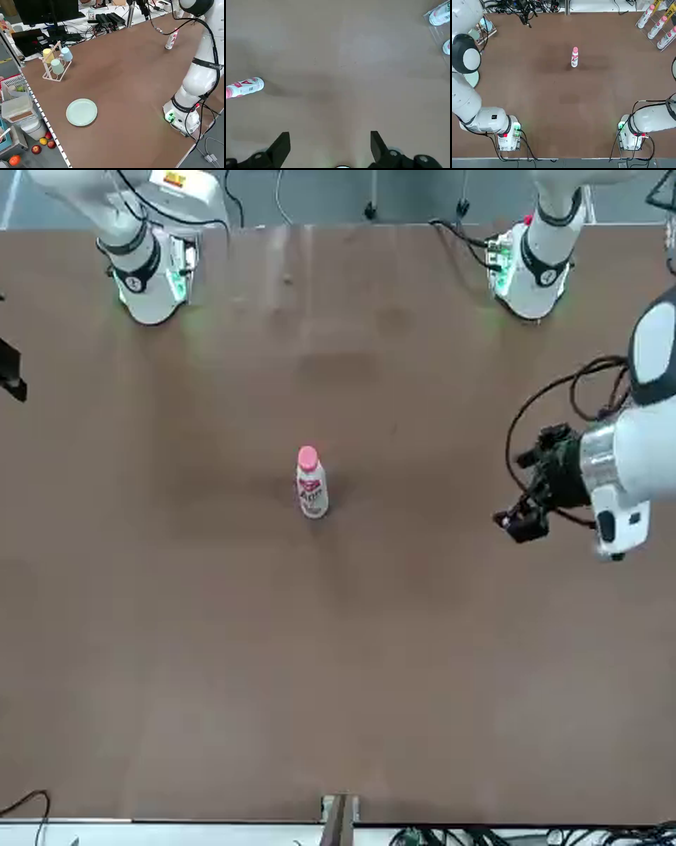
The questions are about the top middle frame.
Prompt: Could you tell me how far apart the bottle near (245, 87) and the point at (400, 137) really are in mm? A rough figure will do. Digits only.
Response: 740

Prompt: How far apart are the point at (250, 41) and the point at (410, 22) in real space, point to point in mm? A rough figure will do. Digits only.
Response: 722

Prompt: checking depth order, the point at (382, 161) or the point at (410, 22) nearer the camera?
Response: point at (382, 161)

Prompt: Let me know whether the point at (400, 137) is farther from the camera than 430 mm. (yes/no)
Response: Yes.

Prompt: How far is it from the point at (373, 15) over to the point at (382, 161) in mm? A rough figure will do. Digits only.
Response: 617

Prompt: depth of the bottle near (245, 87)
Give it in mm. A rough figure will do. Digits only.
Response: 542

